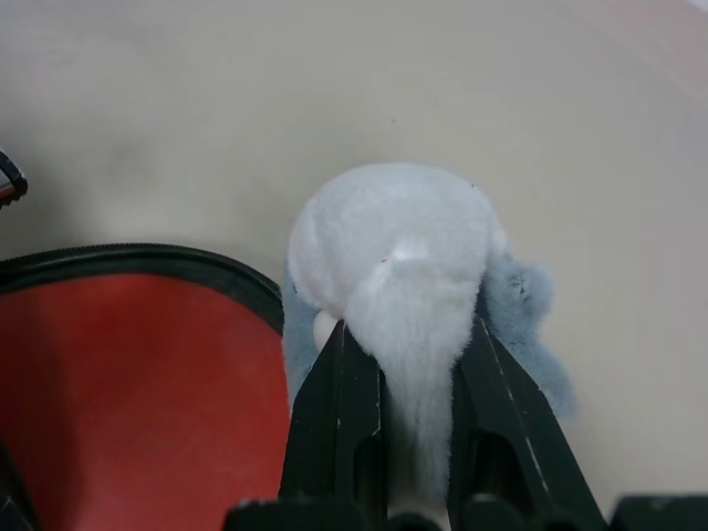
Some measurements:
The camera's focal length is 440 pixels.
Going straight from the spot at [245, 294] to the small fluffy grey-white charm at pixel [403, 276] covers 11.0 centimetres.
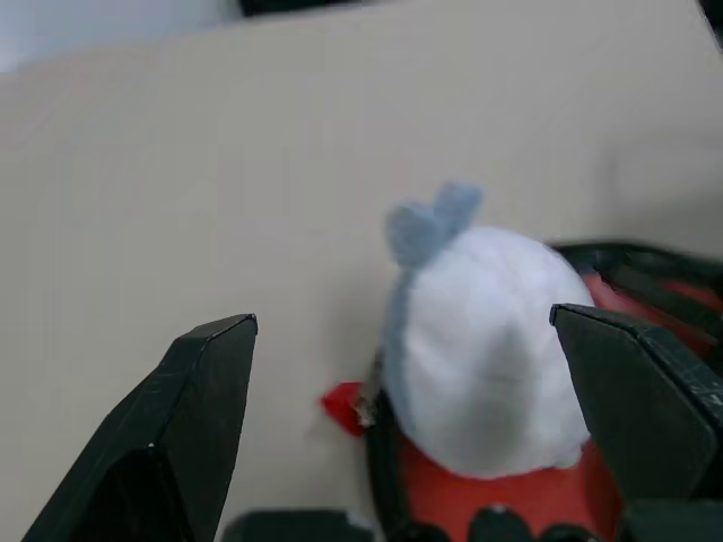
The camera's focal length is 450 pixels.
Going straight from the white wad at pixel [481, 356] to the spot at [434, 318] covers 1.5 centimetres.
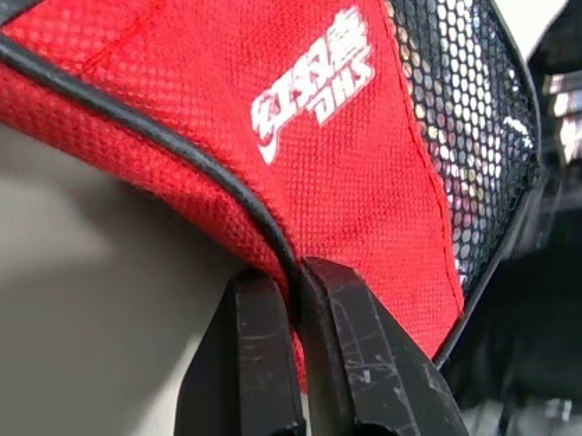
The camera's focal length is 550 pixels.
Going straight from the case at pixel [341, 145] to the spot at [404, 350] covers 5.5 centimetres.
